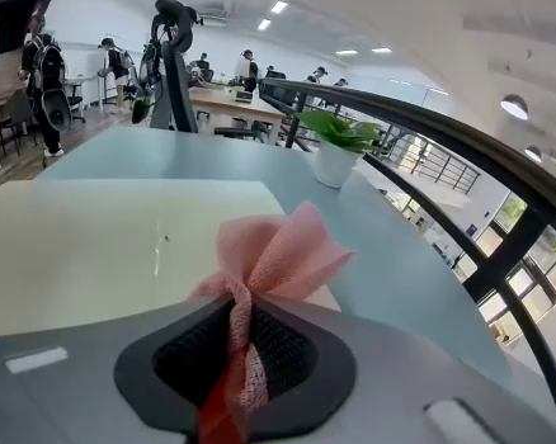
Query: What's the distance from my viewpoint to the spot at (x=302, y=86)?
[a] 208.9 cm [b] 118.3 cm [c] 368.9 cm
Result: [b]
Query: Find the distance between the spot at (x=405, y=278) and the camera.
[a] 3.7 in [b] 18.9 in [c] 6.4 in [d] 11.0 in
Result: [d]
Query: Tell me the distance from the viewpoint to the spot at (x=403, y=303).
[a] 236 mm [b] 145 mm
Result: [a]
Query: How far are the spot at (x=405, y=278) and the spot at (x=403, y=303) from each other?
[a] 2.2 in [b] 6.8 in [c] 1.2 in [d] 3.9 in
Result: [a]
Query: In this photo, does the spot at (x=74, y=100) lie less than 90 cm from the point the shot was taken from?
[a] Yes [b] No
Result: [b]
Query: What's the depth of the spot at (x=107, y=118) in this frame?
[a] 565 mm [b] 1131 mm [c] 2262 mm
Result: [c]
